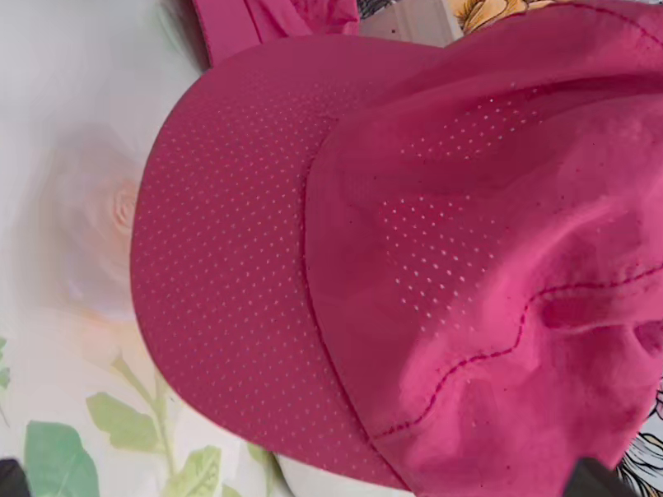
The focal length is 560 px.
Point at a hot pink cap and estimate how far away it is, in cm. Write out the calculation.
Pixel: (421, 229)
Edge pixels: (287, 455), (578, 2)
Span in the image = √((578 - 287)² + (455 - 2)²) = 538 px
Physical span ≈ 16.2 cm
Distance = focal length × physical span / span in the image = 560 × 16.2 / 538 = 16.9 cm
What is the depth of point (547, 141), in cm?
16.5
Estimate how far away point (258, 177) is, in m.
0.182
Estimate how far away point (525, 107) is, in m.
0.175
